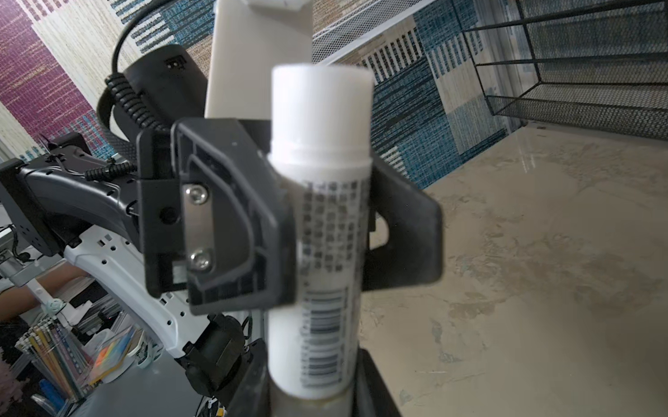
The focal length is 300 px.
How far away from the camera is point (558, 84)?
2.099 feet

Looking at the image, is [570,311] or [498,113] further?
[498,113]

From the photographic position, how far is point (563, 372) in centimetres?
33.6

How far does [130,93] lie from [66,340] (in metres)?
0.828

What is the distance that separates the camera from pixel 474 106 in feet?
2.549

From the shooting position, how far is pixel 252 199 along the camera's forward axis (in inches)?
2.18

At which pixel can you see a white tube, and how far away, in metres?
(319, 219), 0.065 metres

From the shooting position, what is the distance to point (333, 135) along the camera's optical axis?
62 millimetres

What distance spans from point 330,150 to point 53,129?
765mm

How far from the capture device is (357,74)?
61mm

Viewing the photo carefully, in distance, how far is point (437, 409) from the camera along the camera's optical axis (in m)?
0.361

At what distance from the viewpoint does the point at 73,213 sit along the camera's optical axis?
295 millimetres

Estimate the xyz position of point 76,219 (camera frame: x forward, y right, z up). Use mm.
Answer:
(345, -310, -13)

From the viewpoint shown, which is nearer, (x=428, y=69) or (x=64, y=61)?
(x=64, y=61)

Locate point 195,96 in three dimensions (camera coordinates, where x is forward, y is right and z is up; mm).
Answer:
(179, -86, 64)

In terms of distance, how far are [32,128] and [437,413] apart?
82.0 cm

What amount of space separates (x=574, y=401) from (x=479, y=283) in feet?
0.544

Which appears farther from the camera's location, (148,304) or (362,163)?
(148,304)
